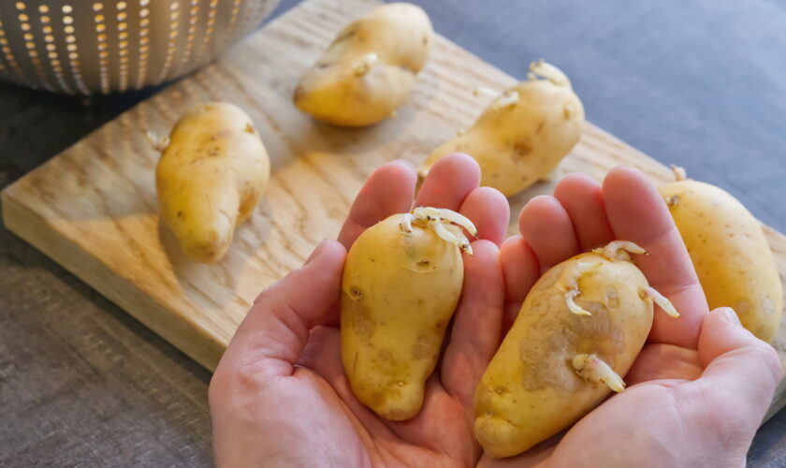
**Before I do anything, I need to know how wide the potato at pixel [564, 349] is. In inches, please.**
1.9 inches

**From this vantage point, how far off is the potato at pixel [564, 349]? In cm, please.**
53.1 centimetres

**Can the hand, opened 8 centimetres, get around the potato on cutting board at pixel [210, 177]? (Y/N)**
Y

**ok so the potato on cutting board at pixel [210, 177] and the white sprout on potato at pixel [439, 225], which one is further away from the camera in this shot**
the potato on cutting board

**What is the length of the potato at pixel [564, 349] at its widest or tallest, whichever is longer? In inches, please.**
3.7 inches

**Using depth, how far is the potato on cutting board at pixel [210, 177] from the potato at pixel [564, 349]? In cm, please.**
20.4 centimetres

